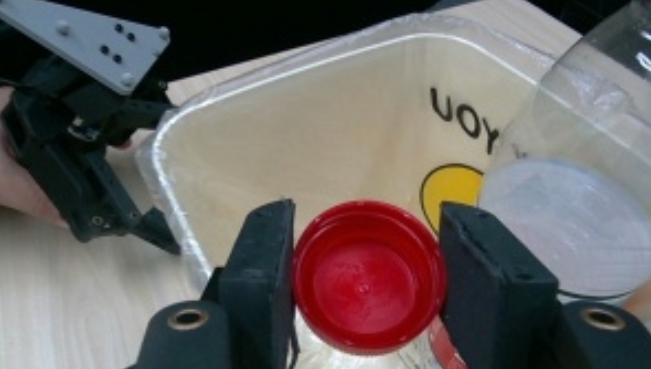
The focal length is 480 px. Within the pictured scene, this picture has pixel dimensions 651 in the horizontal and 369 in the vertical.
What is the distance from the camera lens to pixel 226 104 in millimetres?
197

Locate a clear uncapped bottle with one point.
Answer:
(621, 164)

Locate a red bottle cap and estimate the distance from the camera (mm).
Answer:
(367, 277), 92 mm

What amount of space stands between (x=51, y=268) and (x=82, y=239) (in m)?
0.065

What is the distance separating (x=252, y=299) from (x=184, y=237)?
8.2cm

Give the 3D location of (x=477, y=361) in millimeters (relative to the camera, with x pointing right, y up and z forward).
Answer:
(25, -29, 78)

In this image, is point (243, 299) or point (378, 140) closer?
point (243, 299)

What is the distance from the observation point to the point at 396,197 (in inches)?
11.81

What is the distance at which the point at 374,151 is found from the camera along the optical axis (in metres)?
0.267

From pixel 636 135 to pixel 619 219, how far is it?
25 millimetres

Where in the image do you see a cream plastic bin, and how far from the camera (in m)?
(345, 85), 0.225 m

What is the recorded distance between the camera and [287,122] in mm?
220

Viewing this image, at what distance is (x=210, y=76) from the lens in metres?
0.445

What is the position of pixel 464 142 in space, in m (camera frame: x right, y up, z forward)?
(0.072, 0.022, 0.251)

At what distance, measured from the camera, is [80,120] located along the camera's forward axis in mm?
271

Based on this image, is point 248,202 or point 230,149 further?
point 248,202

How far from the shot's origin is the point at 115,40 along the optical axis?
0.253 meters

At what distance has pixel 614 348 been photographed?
6.0 cm

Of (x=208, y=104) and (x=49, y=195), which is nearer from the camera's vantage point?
(x=208, y=104)
